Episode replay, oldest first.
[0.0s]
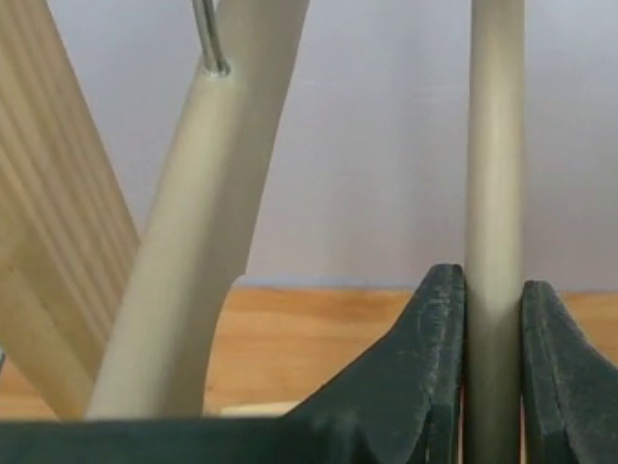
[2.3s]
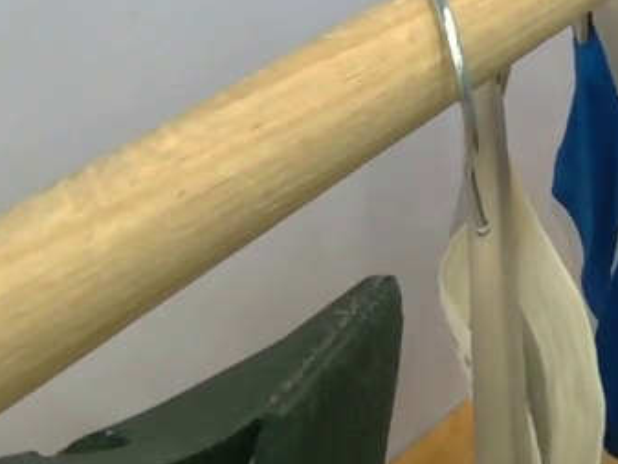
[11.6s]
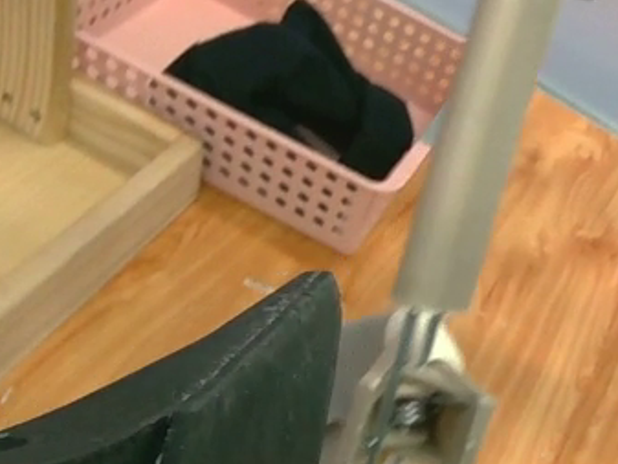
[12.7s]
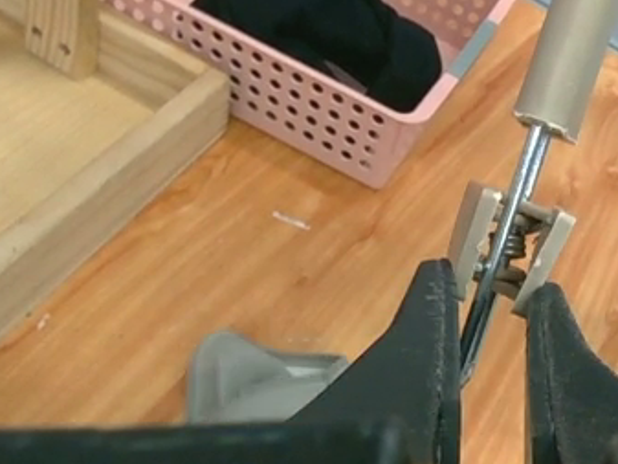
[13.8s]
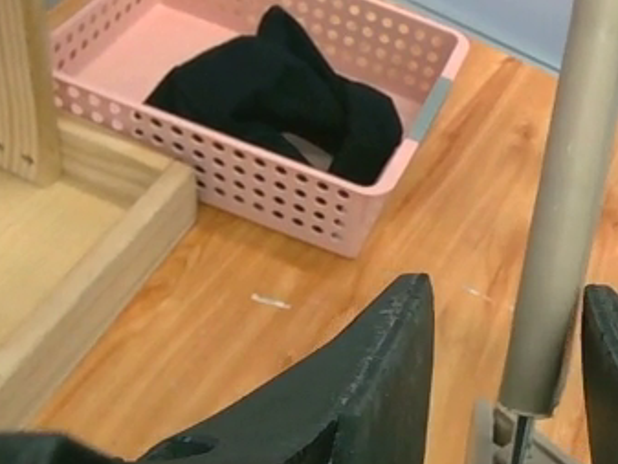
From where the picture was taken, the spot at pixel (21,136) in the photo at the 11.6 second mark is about 592 mm away.
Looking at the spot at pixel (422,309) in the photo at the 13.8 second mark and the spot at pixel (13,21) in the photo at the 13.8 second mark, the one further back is the spot at pixel (13,21) in the photo at the 13.8 second mark.
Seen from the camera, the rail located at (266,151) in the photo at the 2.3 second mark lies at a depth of 152 mm.
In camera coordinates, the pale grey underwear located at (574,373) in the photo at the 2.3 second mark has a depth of 211 mm.
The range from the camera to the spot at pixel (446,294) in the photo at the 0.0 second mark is 124 mm.
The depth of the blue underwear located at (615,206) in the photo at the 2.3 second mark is 375 mm.
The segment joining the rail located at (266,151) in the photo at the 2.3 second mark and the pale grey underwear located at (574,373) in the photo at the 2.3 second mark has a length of 113 mm.
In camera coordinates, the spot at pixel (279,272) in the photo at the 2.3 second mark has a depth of 565 mm.
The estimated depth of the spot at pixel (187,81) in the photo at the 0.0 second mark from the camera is 536 mm.
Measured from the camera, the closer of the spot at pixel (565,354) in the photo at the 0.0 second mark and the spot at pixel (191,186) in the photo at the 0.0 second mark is the spot at pixel (565,354) in the photo at the 0.0 second mark.
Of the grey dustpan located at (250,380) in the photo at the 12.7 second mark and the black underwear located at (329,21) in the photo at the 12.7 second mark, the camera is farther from the black underwear.
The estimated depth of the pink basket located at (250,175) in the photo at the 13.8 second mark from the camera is 555 mm.
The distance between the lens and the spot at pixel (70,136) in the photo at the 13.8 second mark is 577 mm.
